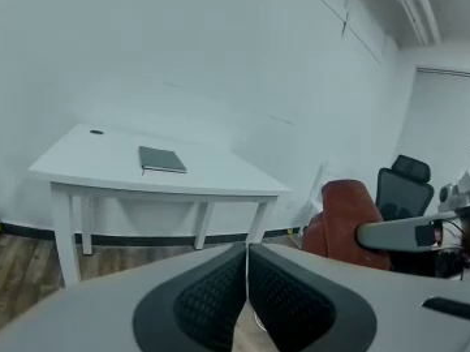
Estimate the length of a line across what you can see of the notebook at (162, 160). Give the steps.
Actual size ≈ 16.2 cm
Edge pixels: (139, 160), (180, 160)
Apparent size = 180 - 139 = 41 px
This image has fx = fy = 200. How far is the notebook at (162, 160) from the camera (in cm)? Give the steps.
Depth = focal length * actual size / apparent size = 200 * 16.2 / 41 = 79.0 cm
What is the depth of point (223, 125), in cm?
135.5
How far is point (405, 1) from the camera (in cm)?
170.5
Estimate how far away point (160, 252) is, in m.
1.258
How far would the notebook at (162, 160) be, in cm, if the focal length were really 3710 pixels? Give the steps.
Depth = focal length * actual size / apparent size = 3710 * 16.2 / 41 = 1465.9 cm
